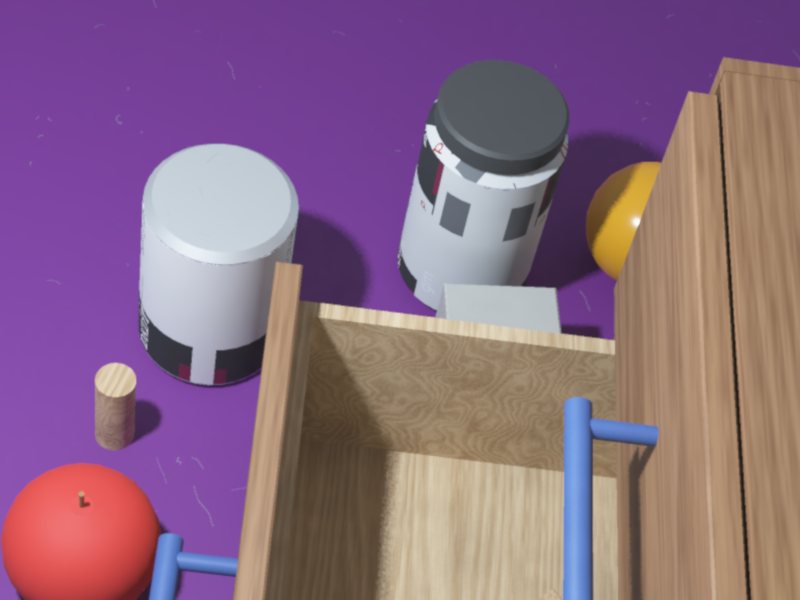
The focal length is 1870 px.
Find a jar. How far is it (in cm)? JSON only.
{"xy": [483, 179], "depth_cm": 91.1}
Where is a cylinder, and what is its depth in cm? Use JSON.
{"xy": [115, 406], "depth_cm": 89.6}
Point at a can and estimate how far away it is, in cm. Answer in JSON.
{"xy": [212, 260], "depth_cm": 87.1}
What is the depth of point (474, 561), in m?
0.906
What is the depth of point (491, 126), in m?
0.908
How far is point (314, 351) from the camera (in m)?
0.872
